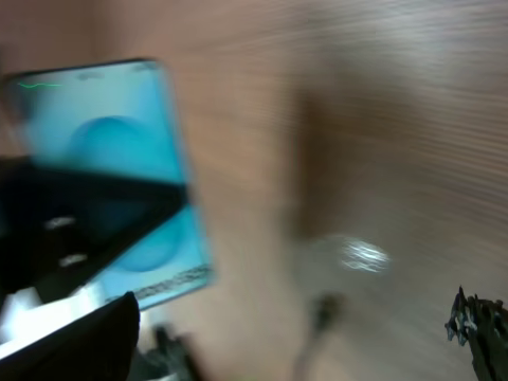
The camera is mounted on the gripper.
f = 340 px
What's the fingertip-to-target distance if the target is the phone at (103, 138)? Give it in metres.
0.145 m.
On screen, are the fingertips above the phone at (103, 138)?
No.
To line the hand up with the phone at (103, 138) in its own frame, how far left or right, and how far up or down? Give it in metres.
0.104 m to the left; 0.022 m up.
